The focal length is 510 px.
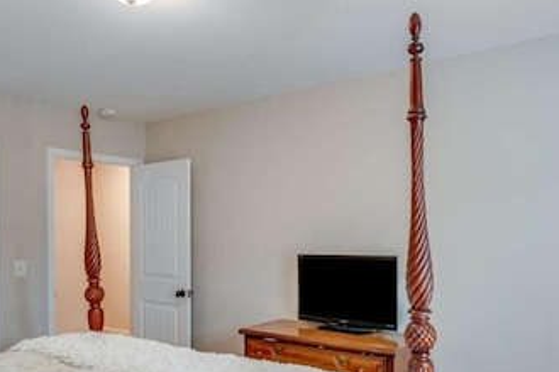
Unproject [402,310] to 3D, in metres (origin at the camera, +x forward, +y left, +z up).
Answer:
(3.00, -0.75, -0.76)

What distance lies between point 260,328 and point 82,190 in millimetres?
3438

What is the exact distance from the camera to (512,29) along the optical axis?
2617 mm

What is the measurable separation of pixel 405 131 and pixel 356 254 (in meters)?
0.85

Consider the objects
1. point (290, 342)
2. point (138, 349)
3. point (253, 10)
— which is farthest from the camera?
point (290, 342)

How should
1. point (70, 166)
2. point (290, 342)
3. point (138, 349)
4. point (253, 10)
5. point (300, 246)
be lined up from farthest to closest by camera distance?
point (70, 166) → point (300, 246) → point (290, 342) → point (253, 10) → point (138, 349)

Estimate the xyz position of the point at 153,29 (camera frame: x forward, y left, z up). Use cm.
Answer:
(272, 63, 78)

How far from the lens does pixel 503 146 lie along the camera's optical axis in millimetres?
2783

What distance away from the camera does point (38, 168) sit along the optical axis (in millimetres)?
4047

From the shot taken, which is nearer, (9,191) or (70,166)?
(9,191)

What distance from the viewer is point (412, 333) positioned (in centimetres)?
180

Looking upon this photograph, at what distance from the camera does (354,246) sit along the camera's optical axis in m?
3.34

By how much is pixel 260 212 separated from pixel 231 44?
1406mm

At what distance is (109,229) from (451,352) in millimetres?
4377

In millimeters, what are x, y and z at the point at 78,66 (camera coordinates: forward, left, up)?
(3266, 1211, 709)

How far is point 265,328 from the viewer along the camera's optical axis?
3.24 m

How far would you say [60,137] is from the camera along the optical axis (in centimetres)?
419

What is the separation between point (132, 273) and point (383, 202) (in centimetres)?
254

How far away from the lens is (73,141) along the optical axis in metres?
4.28

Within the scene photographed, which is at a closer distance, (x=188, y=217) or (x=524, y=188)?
(x=524, y=188)

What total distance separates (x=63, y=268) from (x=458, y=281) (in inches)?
174

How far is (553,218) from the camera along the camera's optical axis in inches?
102
